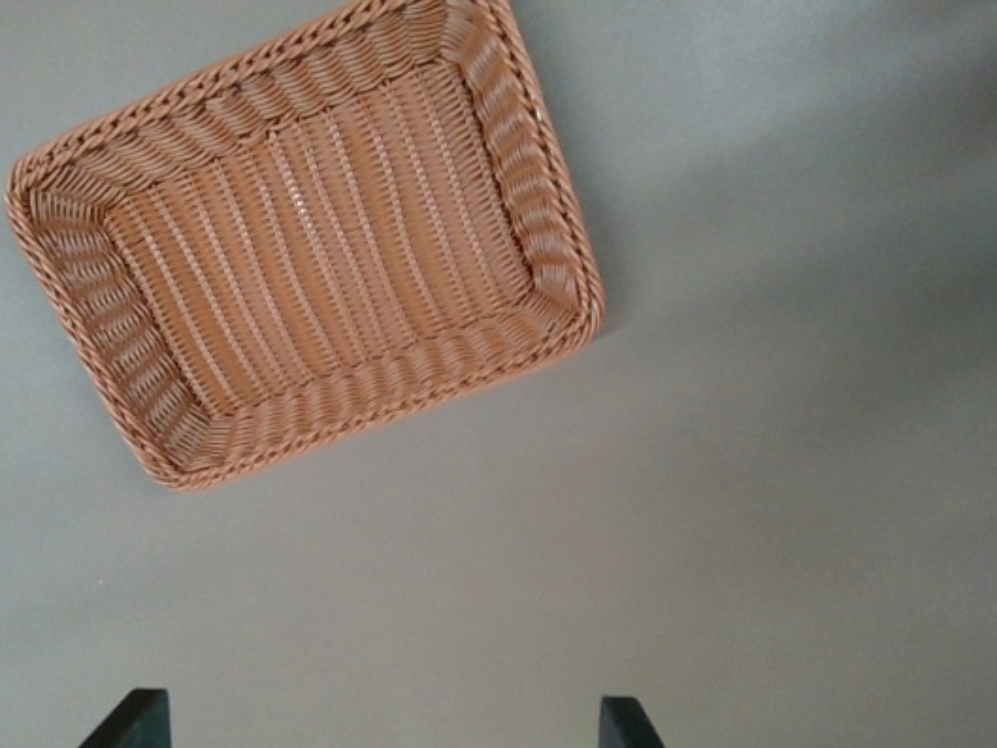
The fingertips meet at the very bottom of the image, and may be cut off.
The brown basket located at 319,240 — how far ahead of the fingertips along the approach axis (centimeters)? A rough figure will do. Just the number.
38

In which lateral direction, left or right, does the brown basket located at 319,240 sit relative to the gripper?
left

